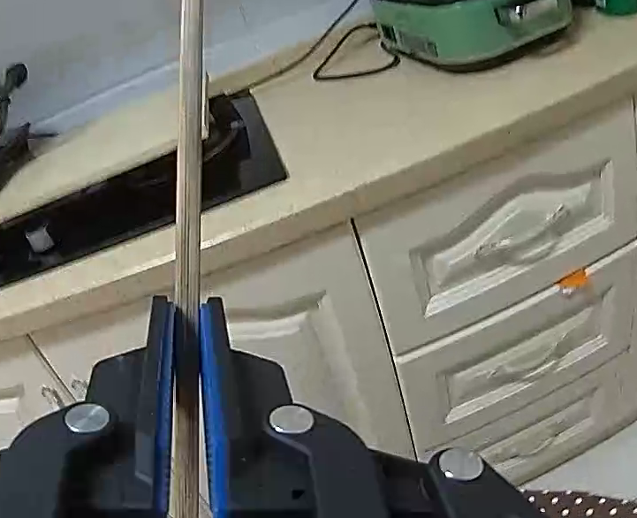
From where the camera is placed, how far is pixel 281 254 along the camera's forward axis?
0.570m

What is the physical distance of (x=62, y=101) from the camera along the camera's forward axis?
954 mm

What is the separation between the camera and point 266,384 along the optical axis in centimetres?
9.7

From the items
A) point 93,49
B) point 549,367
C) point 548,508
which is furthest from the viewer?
point 93,49

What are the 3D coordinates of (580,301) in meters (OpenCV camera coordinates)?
(0.379, 0.072, 0.714)

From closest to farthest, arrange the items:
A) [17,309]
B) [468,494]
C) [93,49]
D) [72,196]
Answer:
1. [468,494]
2. [17,309]
3. [72,196]
4. [93,49]

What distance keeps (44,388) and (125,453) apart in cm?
63.4

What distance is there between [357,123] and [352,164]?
0.375 ft

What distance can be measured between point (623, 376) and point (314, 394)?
0.576m

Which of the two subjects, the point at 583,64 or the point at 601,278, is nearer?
the point at 583,64

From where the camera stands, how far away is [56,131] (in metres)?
0.922

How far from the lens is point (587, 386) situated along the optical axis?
0.830 metres

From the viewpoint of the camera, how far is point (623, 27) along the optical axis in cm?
64.2

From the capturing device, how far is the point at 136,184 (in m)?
0.705

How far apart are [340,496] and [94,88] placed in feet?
3.453

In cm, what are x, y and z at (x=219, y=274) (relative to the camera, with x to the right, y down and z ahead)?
(-10.4, 1.7, 56.8)

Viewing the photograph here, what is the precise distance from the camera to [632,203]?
651 millimetres

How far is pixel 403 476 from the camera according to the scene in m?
0.081

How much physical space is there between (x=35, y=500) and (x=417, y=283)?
589 millimetres

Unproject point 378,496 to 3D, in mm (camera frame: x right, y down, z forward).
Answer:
(10, 33, 71)

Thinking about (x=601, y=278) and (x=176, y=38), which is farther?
(x=176, y=38)

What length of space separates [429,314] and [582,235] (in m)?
0.229

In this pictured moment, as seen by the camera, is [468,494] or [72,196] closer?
[468,494]
